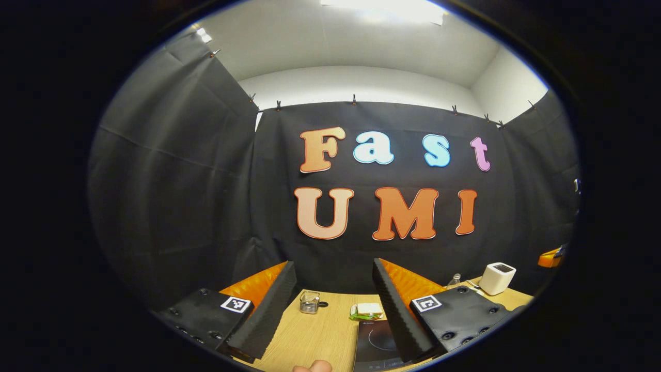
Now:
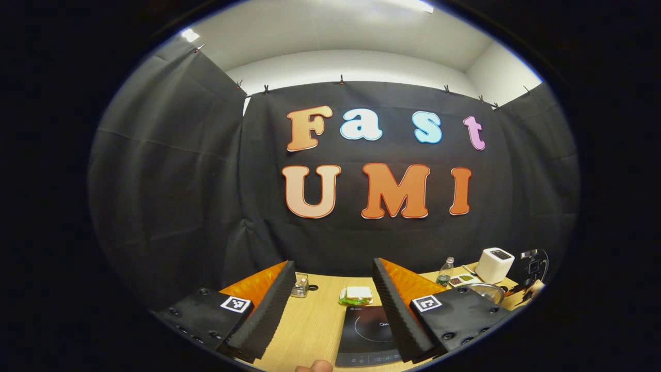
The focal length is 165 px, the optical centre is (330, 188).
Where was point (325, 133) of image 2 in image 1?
[338, 156]
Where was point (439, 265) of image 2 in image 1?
[446, 282]
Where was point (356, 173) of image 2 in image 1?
[368, 197]
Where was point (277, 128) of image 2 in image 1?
[289, 147]
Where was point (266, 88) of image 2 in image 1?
[279, 103]
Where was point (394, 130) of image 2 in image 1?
[405, 154]
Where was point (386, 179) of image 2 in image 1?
[397, 202]
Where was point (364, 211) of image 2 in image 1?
[375, 233]
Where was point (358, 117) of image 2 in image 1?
[371, 140]
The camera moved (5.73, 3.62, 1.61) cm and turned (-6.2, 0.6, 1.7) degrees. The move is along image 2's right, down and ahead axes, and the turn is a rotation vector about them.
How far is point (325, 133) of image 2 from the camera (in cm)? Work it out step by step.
Same point in image 1: (338, 156)
Lens distortion: too large to triangulate
Depth by eye: about 85.7 cm
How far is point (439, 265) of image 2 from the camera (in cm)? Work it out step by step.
Same point in image 1: (446, 282)
Lens distortion: too large to triangulate
Depth by eye: about 70.1 cm
